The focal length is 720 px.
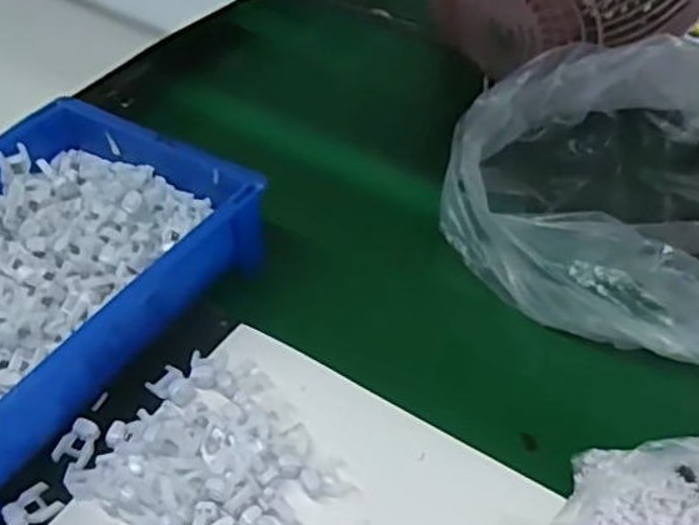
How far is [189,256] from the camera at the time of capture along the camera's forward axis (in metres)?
0.474

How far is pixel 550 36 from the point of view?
1.837 feet

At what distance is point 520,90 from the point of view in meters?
0.536

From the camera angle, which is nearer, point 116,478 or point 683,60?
point 116,478

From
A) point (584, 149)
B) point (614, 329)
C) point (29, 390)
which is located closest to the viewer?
point (29, 390)

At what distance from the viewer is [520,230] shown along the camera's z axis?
488 millimetres

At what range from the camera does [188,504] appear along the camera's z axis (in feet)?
1.264

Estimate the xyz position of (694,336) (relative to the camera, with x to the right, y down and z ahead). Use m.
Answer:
(0.217, 0.049, 0.457)

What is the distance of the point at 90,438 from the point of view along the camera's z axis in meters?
0.420

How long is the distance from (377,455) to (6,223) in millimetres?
308

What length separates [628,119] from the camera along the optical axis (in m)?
0.611

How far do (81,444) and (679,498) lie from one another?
35.4 cm

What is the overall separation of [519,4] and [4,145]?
38.8cm

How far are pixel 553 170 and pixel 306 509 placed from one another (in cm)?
34.0

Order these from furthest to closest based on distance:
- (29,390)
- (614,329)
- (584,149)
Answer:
(584,149) → (614,329) → (29,390)

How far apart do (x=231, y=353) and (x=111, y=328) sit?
0.256 ft

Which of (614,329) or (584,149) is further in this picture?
(584,149)

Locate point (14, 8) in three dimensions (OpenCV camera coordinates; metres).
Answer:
(-0.355, -0.262, 0.791)

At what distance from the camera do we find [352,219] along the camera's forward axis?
661 millimetres

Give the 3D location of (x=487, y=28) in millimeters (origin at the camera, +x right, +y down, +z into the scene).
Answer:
(105, -176, 591)

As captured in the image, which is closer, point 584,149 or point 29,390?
point 29,390

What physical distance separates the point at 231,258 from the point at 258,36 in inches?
14.68

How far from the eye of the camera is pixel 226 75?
788mm
